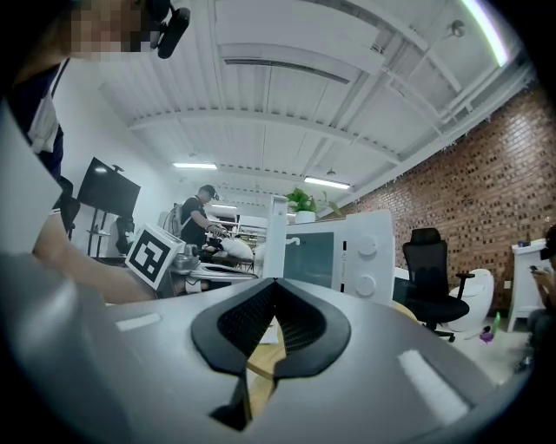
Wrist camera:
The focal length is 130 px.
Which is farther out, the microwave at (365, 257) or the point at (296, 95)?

point at (296, 95)

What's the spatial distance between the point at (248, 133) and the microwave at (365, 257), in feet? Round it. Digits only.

9

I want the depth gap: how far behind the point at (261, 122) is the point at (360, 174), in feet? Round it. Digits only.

4

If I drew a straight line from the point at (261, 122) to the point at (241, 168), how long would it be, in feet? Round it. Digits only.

6

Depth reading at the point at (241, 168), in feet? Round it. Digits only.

11

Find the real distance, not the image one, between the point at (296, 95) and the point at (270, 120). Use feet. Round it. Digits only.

2

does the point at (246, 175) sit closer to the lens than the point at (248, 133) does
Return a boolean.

false

